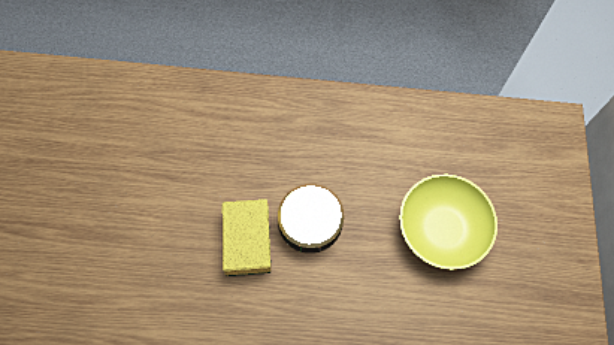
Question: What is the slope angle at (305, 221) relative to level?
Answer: 0 degrees.

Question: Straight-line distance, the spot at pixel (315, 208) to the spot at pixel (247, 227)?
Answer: 90 mm.

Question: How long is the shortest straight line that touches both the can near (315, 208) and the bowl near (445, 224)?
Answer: 72 mm.

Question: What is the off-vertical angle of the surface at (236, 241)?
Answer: 90 degrees.

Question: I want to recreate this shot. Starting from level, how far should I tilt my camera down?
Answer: 68 degrees.

